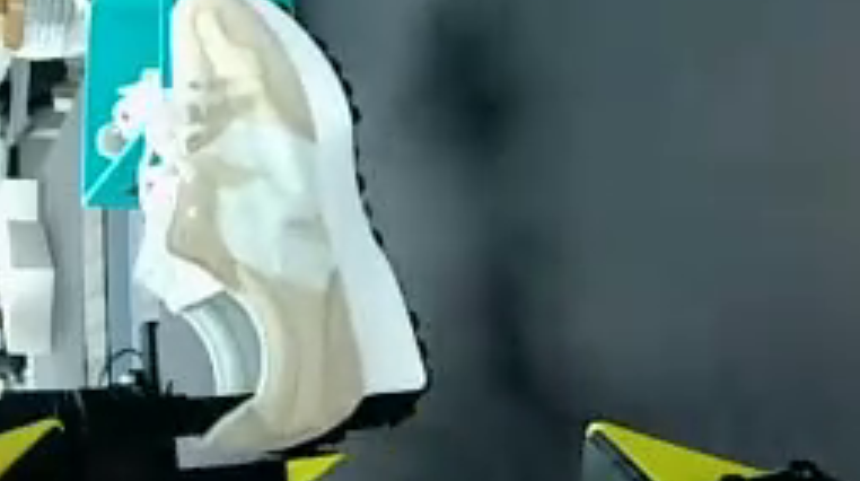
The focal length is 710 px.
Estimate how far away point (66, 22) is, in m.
2.813
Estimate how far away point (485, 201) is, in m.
0.442
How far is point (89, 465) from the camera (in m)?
0.285
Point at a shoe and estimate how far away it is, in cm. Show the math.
Pixel: (248, 181)
Endpoints: (145, 245), (357, 184)
Size in the image = √((357 − 145)² + (245 − 184)²) = 221 px
True size ≈ 11.7 cm
Depth = focal length × true size / size in the image = 710 × 11.7 / 221 = 37.6 cm
